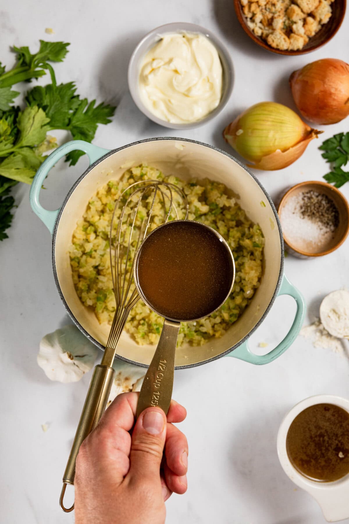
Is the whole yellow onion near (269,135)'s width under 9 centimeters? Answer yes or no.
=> Yes.
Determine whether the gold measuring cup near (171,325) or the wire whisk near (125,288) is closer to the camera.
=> Looks like the gold measuring cup.
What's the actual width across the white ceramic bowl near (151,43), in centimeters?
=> Approximately 10.5 centimeters.
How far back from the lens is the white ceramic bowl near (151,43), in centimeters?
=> Looks like 55.7 centimeters.
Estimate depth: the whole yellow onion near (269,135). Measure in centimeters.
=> Close to 54.8 centimeters.
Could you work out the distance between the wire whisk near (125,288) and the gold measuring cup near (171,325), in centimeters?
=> They're about 9.7 centimeters apart.
